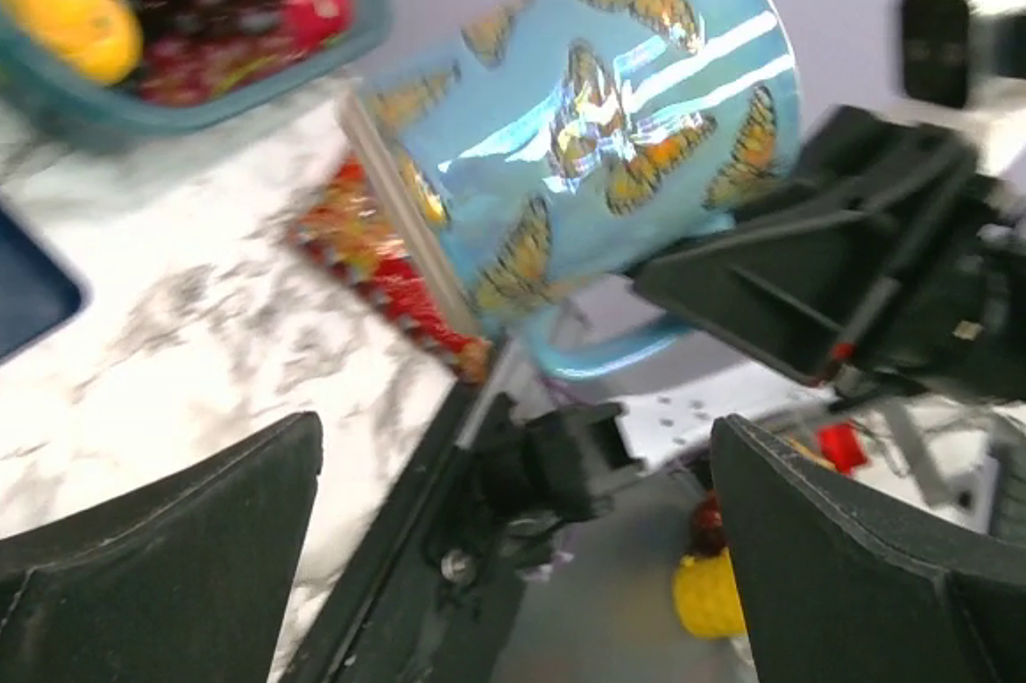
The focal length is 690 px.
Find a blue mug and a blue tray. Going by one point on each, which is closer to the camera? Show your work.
Blue mug: pixel (592, 129), depth ≈ 17.4 cm
Blue tray: pixel (22, 293), depth ≈ 37.7 cm
Comparison: 17.4 < 37.7
Closer to the camera: blue mug
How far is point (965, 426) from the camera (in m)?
0.696
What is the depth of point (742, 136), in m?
0.187
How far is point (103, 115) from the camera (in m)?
0.368
